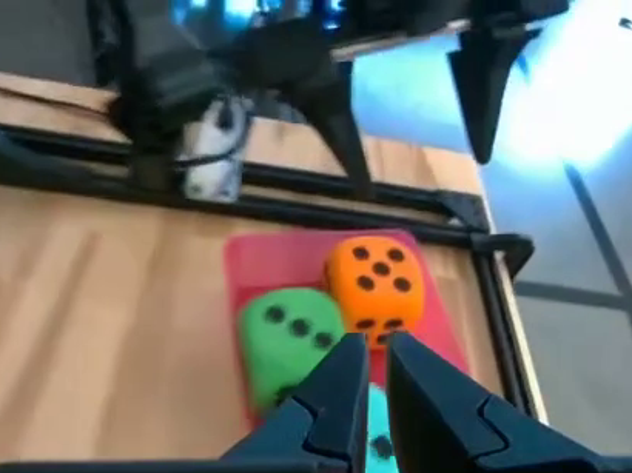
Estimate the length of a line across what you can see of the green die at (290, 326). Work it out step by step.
Actual span ≈ 8.7 cm
Edges: (246, 371), (324, 293)
Span in pixels = √((324 - 246)² + (371 - 293)²) = 110 px
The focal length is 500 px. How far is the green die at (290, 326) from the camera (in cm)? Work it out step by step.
Depth = focal length · actual span / span in pixels = 500 · 8.7 / 110 = 39.5 cm
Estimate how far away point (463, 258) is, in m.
0.59
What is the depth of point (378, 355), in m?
0.45
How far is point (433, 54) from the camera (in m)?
2.73
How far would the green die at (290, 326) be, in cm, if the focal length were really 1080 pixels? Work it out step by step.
Depth = focal length · actual span / span in pixels = 1080 · 8.7 / 110 = 85.4 cm
